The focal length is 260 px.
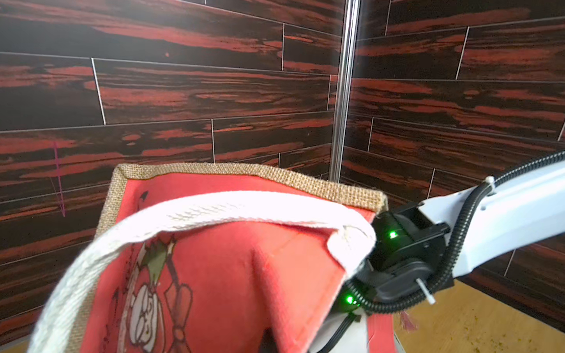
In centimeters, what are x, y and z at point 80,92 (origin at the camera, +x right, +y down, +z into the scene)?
(-36.7, -14.1, 47.8)

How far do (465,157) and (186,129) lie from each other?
71.7 cm

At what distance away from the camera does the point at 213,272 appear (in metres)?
0.104

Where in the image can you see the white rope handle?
(219, 209)

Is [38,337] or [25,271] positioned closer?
[38,337]

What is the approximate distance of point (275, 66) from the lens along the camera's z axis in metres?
0.749

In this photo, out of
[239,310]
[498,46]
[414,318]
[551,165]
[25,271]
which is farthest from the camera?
[498,46]

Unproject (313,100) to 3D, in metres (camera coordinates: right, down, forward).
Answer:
(0.101, -0.230, 0.881)

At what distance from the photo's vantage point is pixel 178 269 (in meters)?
0.116

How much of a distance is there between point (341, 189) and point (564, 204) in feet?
0.814

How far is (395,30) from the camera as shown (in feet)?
2.604

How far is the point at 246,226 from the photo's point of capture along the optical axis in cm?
10.7

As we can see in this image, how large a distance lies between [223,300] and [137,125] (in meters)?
0.553

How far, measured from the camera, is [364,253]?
0.338 feet

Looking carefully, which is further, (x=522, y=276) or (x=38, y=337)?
(x=522, y=276)

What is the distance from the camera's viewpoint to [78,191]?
0.509 meters

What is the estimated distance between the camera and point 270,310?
82 millimetres

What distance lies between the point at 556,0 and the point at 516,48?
0.295ft
